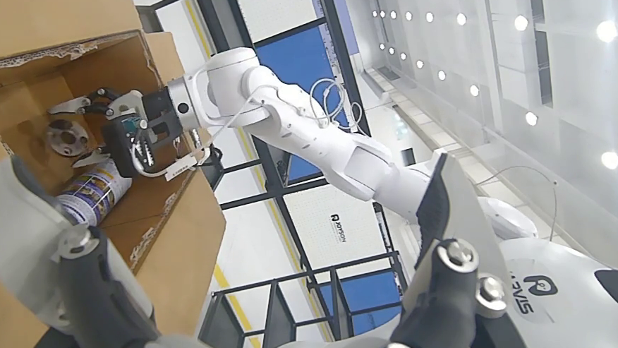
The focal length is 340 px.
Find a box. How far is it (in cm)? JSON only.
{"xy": [36, 12], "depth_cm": 29.9}
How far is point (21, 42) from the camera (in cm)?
27.9
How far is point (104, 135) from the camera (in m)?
0.36
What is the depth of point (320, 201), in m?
3.41
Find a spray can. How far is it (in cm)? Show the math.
Location: (95, 190)
Edge pixels: (79, 176), (112, 209)
Apparent size = √((112 - 79)² + (209 - 176)²) = 47 px
True size ≈ 6.3 cm
Depth = focal length · true size / apparent size = 340 · 6.3 / 47 = 45.6 cm
